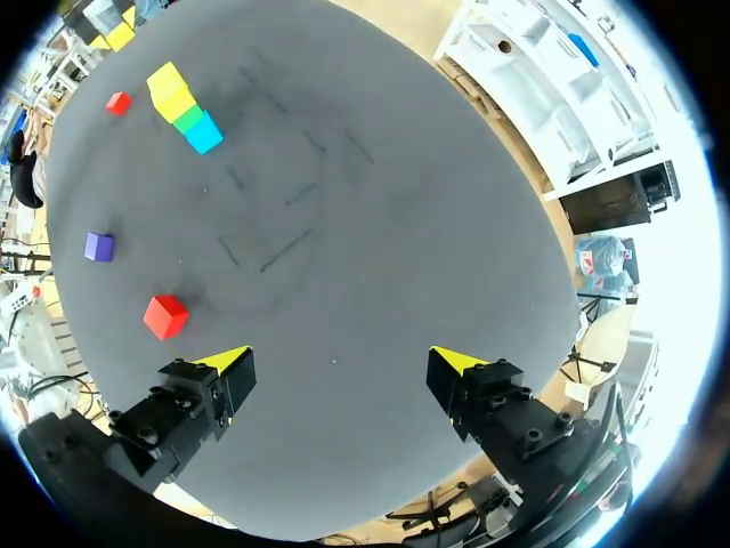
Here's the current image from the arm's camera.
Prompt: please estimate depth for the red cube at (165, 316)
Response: roughly 16.5 cm

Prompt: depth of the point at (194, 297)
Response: roughly 19.8 cm

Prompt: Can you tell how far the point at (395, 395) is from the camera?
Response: roughly 21.6 cm

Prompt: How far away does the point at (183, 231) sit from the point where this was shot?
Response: roughly 19.8 cm

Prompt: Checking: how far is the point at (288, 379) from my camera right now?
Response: roughly 20.6 cm

